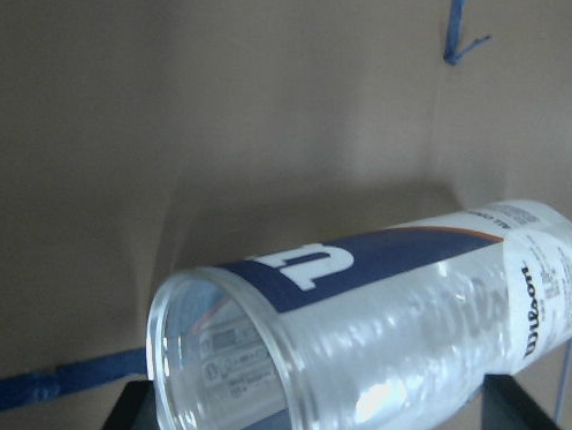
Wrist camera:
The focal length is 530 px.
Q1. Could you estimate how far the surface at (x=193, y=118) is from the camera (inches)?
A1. 6.9 inches

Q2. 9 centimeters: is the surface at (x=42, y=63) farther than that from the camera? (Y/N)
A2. Y

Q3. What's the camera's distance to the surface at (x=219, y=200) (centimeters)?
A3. 19.0 centimeters

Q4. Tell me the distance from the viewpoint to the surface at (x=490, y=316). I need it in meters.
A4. 0.192 meters

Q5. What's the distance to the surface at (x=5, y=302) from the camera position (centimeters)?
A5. 14.8 centimeters

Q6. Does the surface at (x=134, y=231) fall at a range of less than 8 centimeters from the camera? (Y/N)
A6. N

